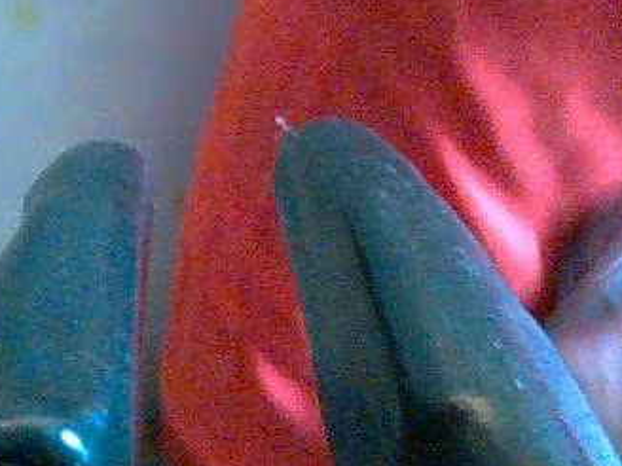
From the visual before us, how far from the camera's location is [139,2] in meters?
0.448

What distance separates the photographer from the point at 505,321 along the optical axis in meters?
0.064

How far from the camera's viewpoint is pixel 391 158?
0.082m

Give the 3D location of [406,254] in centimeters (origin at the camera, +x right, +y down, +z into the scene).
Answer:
(0.8, 0.2, 6.7)

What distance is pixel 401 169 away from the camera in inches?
3.14

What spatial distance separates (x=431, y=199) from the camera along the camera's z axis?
0.076m

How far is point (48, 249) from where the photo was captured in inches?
2.58

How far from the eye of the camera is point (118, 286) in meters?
0.065

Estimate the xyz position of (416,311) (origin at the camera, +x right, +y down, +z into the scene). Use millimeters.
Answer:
(8, 6, 62)

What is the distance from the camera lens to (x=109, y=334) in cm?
6.0

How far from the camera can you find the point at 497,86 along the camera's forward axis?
338 mm
